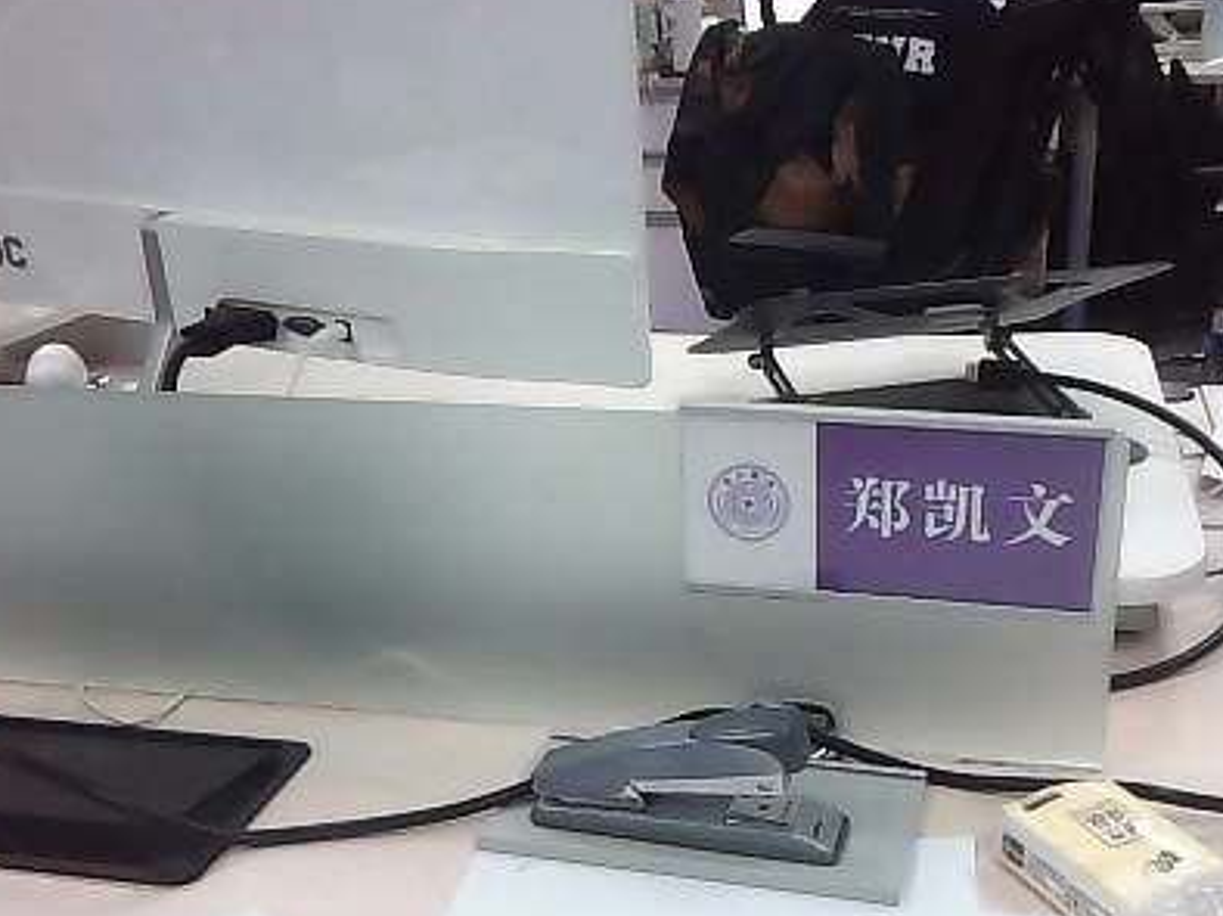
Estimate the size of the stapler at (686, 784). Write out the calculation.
Real size: about 11.2 cm
Opposite edges: (532, 784), (789, 784)
Apparent size = 789 - 532 = 257 px
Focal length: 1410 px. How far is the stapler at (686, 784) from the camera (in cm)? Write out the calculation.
Distance = focal length * real size / apparent size = 1410 * 11.2 / 257 = 61.4 cm
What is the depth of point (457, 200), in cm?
74.4
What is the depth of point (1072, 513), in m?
0.588
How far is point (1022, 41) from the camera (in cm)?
150.5
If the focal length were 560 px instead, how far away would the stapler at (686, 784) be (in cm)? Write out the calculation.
Distance = focal length * real size / apparent size = 560 * 11.2 / 257 = 24.4 cm
